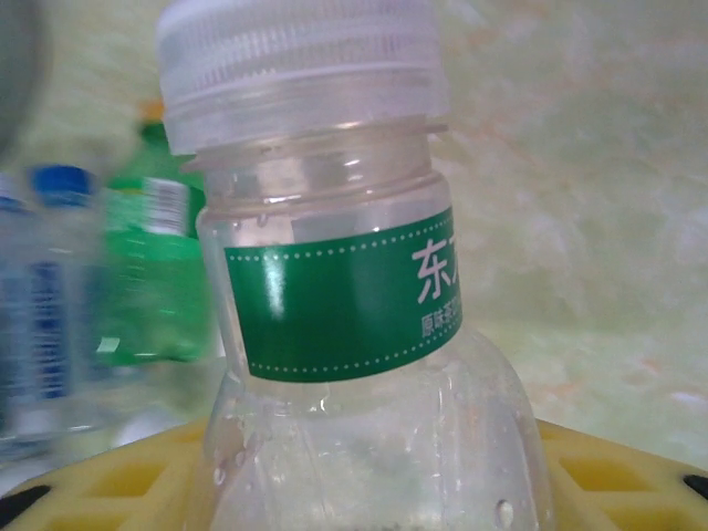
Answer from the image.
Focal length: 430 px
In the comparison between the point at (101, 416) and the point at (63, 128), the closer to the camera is the point at (101, 416).
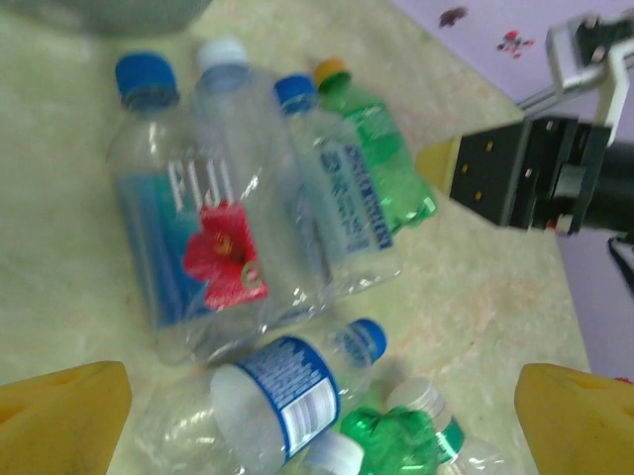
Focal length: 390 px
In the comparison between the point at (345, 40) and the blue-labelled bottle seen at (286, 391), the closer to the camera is the blue-labelled bottle seen at (286, 391).
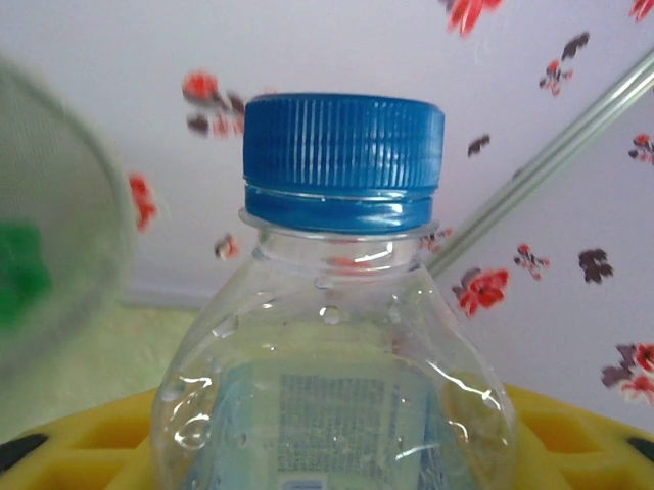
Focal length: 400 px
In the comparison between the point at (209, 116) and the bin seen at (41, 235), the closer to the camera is the bin seen at (41, 235).
